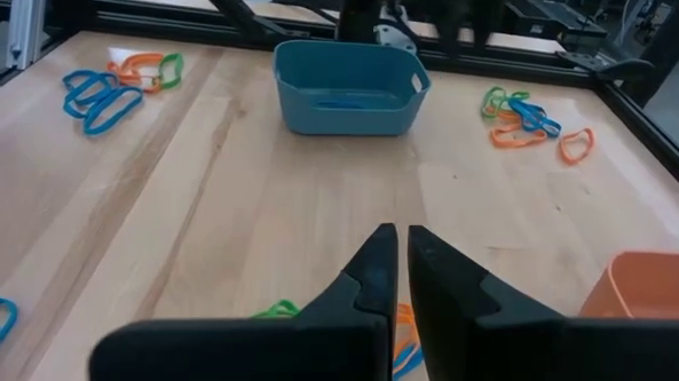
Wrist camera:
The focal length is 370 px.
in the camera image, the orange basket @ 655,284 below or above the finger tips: below
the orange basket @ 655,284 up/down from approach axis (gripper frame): down: 10 cm
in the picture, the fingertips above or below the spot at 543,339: above
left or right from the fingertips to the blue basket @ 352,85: left
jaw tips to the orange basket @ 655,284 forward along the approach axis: 12 cm
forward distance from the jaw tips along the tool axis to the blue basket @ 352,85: 35 cm
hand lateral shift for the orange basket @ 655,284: right: 19 cm
